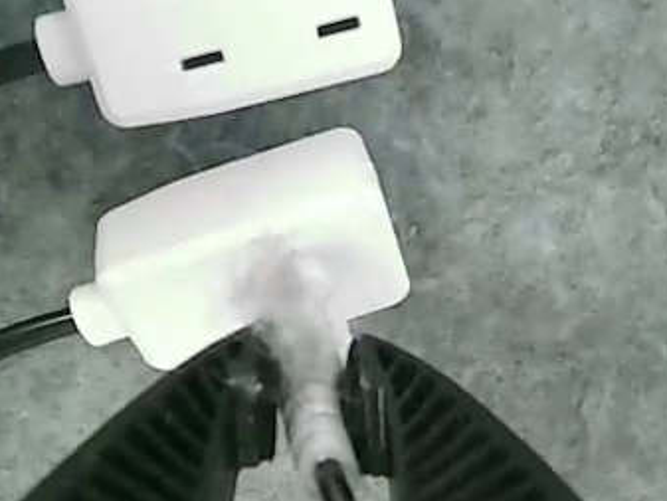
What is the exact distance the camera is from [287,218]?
5.50 inches

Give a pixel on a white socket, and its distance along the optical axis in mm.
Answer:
(248,240), 141 mm

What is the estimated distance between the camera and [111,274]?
0.472 ft

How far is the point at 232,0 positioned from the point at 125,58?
0.018m

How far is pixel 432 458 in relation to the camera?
0.107m

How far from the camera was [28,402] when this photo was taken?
17.5cm

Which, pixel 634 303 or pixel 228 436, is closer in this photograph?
pixel 228 436

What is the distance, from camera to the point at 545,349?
0.550 ft

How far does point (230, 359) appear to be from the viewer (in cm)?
12.7

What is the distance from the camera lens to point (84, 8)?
0.410ft

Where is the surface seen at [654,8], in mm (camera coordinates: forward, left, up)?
(139, -51, 38)

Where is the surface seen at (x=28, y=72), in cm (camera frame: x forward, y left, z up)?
(14.6, 4.9, 2.9)

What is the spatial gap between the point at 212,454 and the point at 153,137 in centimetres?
6.3

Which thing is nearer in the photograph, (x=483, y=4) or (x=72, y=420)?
(x=483, y=4)

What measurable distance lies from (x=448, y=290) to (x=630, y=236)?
34 millimetres

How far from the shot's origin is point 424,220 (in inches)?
6.18

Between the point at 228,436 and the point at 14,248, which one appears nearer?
the point at 228,436

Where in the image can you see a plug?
[280,303]

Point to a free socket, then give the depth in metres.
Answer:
[228, 2], 0.125 metres

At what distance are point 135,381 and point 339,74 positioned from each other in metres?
0.077
